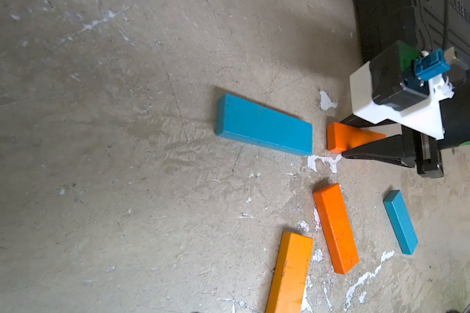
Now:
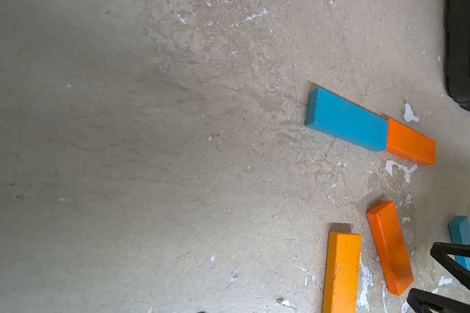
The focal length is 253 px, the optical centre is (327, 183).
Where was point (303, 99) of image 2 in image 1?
[191, 113]
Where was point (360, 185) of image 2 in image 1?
[281, 190]
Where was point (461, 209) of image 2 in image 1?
[394, 183]
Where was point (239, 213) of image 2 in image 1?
[128, 266]
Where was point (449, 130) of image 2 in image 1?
hidden
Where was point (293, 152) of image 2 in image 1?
[189, 177]
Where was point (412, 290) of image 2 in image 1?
moved
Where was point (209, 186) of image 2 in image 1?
[76, 249]
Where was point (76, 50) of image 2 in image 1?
out of view
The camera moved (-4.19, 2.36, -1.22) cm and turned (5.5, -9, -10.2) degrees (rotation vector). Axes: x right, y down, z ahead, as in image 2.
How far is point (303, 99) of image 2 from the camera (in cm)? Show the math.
Same point in image 1: (191, 113)
Lens distortion: small, but non-square pixels can throw off triangulation
Depth ~ 21.8 cm
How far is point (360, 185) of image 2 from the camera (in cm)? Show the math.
Same point in image 1: (281, 190)
Lens distortion: small
With the camera's turn undone = (281, 190) rotated by (-5.5, 9, 10.2) degrees = (318, 209)
Shift in x = 318 - 360 = -42 px
Pixels from centre = 318 - 327 = -9 px
Depth = (focal length * move right - pixels from centre * move ahead) / shift = (253 * (-4.19) - (-9) * (-1.22)) / (-42) = (-1060.07 - 10.98) / (-42) = -1071.05 / (-42) = 25.5 cm
